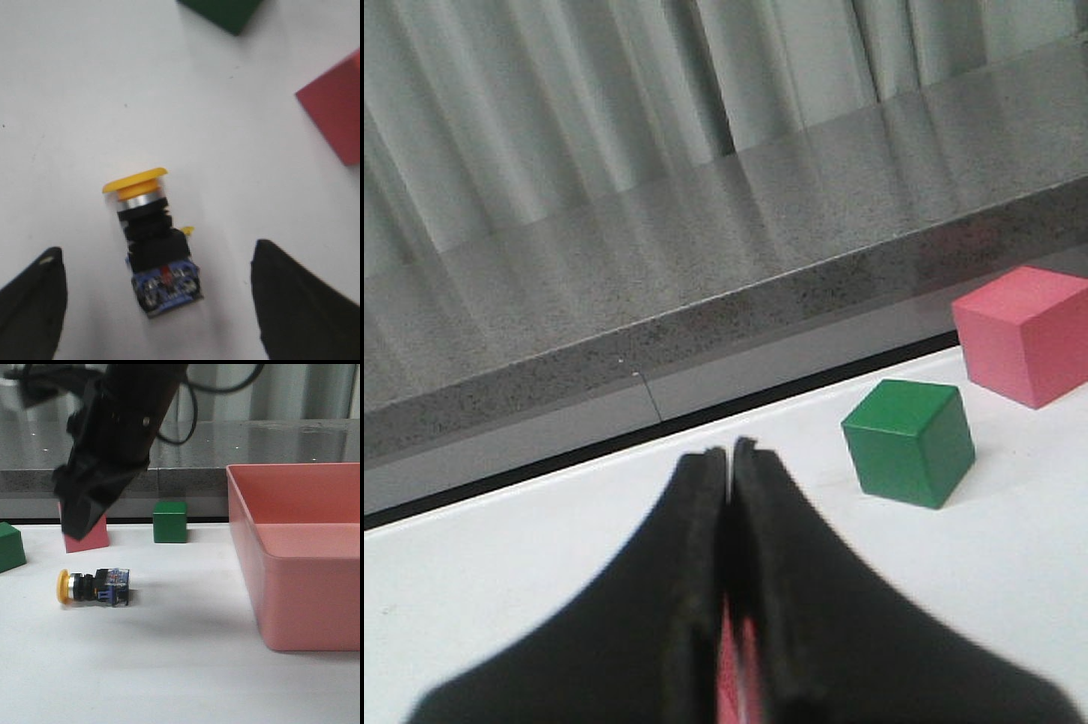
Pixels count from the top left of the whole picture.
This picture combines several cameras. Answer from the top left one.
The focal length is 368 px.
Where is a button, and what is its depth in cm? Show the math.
Position in the image: (151, 240)
Opposite edges: (137, 173), (178, 306)
Size in the image = √((178 − 137)² + (306 − 173)²) = 139 px
Real size ≈ 7.6 cm
Depth = focal length × real size / size in the image = 368 × 7.6 / 139 = 20.1 cm
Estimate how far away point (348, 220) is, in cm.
24.1
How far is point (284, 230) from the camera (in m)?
0.236
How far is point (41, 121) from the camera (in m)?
0.227
